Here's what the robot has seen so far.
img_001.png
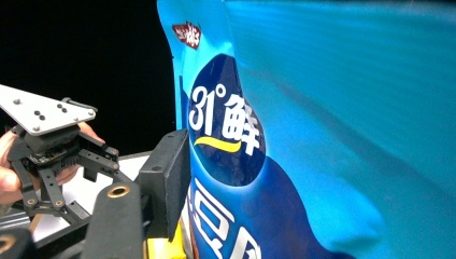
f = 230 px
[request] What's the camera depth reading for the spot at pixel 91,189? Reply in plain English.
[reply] That's 14.4 inches.
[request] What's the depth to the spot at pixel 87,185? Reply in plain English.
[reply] It's roughly 14.8 inches from the lens.
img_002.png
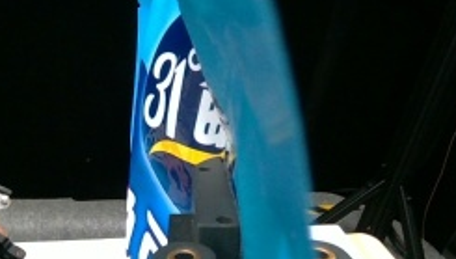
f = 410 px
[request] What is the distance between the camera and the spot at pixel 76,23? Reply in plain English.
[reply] Roughly 43.5 inches.
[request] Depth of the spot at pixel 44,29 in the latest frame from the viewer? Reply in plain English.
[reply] Its depth is about 42.9 inches.
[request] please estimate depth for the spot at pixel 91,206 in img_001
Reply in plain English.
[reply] About 13.3 inches from the camera.
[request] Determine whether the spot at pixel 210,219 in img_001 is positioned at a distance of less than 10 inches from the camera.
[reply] yes
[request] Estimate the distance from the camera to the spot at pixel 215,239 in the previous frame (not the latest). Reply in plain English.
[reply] I'd estimate 5.3 inches.
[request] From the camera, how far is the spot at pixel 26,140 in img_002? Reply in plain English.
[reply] Roughly 47.9 inches from the viewpoint.
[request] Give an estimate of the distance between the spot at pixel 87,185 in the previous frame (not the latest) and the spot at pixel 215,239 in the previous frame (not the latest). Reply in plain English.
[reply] About 12.8 inches apart.
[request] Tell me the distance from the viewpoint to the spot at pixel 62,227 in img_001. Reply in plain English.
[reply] It's 12.2 inches away.
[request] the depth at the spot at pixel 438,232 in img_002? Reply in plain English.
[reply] I'd estimate 56.5 inches.
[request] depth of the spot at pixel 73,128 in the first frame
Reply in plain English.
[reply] I'd estimate 10.0 inches.
